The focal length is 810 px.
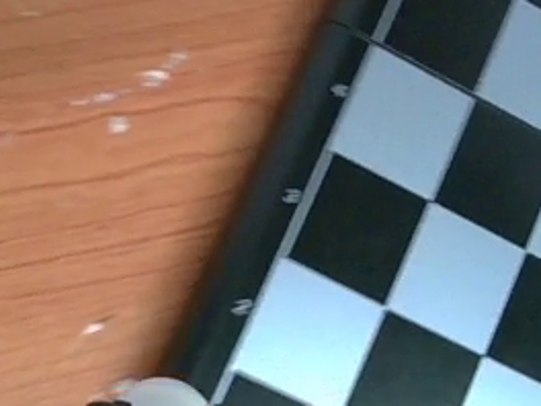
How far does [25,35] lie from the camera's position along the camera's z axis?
208 mm

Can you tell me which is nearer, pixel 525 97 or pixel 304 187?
pixel 304 187

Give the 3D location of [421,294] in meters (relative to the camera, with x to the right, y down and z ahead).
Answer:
(0.040, 0.024, 0.226)

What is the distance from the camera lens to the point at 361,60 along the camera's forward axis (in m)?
0.222

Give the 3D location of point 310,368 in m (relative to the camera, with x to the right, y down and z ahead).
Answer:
(0.010, 0.043, 0.215)

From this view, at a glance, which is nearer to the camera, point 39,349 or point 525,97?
point 39,349

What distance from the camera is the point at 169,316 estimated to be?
0.220m

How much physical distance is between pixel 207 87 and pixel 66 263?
6.3 cm

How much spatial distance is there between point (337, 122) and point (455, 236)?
4.6cm

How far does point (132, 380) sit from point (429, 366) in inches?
3.15

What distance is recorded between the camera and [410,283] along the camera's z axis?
0.225 metres

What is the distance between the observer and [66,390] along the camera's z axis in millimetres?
211

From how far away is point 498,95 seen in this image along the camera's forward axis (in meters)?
0.234

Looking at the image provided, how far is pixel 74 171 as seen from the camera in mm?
212

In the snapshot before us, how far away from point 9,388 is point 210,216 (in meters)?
0.071

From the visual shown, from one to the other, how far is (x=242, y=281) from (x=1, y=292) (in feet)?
0.209

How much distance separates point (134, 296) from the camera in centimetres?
21.7

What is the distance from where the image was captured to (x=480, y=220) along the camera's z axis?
231mm

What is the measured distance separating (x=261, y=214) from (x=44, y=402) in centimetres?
7.6

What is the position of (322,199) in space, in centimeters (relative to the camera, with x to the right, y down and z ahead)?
(1.3, -0.1, 21.7)
